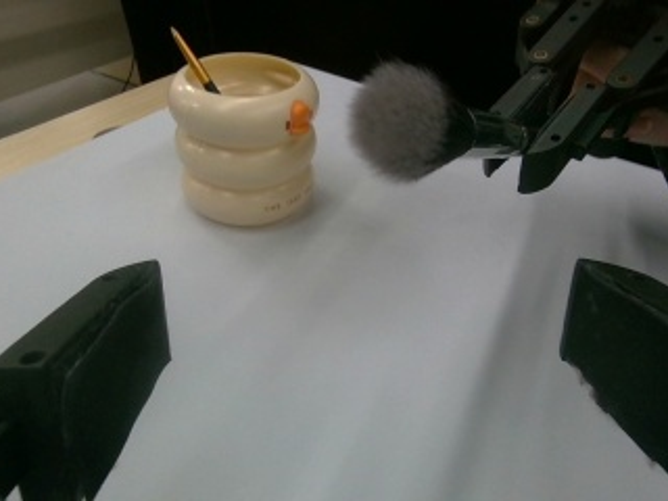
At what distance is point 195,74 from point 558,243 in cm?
29.3

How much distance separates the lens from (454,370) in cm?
25.8

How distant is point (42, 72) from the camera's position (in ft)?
4.502

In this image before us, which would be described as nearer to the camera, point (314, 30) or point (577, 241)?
point (577, 241)

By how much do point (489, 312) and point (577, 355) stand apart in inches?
8.37

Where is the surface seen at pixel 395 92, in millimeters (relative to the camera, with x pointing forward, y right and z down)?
(93, 13, -32)

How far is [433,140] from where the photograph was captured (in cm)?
9.2

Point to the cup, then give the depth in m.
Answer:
(245,134), 0.278 m

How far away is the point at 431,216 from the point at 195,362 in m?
0.212

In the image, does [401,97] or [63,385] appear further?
[401,97]

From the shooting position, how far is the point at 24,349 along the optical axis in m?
0.060

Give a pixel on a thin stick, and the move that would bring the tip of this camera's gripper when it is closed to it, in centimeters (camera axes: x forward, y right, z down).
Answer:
(195, 63), offset (18.9, -10.0, -13.4)

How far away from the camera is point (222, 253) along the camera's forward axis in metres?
0.312

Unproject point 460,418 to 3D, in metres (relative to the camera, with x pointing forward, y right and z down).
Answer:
(0.236, 0.065, 0.087)

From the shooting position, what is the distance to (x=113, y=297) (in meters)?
0.074

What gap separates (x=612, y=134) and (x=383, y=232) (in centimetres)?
17.8

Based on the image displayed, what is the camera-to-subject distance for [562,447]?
0.229m

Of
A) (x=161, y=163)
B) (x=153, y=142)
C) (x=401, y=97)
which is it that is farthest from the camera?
(x=153, y=142)

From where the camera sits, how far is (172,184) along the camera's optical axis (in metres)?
0.367
